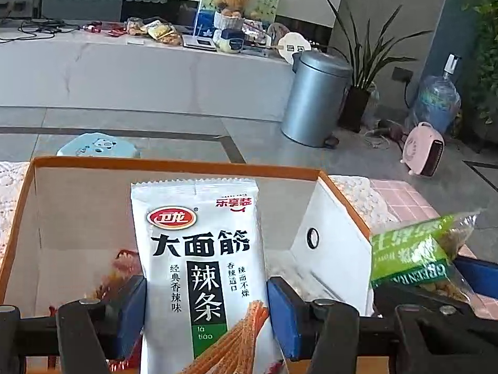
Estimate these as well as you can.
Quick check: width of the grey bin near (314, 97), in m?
0.235 metres

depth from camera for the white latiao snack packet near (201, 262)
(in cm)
15.2 centimetres

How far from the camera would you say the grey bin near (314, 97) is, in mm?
1604 millimetres

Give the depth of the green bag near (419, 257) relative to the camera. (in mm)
164 millimetres

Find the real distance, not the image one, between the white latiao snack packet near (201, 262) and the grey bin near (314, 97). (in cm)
157.9 centimetres

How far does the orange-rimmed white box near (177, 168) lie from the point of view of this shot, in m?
0.360 metres

